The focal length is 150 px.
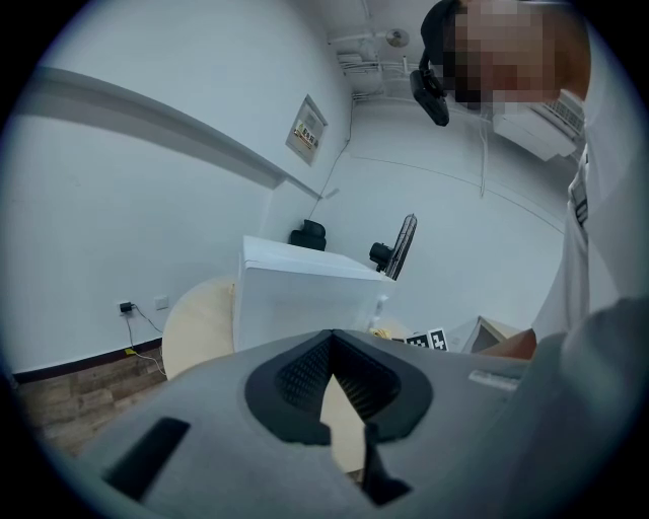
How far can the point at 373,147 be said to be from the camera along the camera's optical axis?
5.313 feet

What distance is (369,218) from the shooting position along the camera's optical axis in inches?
66.54

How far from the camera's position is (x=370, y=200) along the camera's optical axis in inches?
65.98

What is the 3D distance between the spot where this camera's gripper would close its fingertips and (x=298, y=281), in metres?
0.187

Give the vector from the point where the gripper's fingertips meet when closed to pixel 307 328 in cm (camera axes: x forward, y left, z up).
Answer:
(22.6, 5.7, -11.7)

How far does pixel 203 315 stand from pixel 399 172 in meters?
2.019

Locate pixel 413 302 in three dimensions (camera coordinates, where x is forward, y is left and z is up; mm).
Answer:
(1543, -943, -517)

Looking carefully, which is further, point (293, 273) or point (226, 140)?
point (226, 140)

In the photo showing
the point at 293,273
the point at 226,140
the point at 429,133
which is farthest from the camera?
the point at 429,133

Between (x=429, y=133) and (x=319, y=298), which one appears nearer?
(x=319, y=298)

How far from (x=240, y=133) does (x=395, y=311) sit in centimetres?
210.7

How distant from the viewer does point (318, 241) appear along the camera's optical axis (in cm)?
177.6

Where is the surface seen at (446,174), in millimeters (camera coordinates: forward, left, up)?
(1332, -1313, 910)

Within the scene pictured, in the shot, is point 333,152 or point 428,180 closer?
point 428,180

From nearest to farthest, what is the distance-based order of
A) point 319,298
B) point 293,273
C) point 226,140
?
point 293,273 < point 319,298 < point 226,140

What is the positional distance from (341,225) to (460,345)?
2.069m

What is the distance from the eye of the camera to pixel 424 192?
1449 mm

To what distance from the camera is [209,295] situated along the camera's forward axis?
48.1 cm

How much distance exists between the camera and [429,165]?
139.9cm

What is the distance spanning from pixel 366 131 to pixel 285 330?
229.3cm

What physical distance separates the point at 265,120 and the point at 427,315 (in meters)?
2.319

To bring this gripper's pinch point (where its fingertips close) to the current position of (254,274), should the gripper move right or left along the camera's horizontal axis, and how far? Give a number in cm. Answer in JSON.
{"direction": "left", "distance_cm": 13.1}

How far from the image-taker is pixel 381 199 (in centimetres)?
163.0

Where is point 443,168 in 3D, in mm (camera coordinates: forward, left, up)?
(1339, -1291, 987)

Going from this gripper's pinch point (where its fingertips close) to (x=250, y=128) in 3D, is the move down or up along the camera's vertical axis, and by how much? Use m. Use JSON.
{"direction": "up", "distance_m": 0.861}

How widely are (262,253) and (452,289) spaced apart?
186.0 cm

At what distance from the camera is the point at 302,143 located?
1204 millimetres
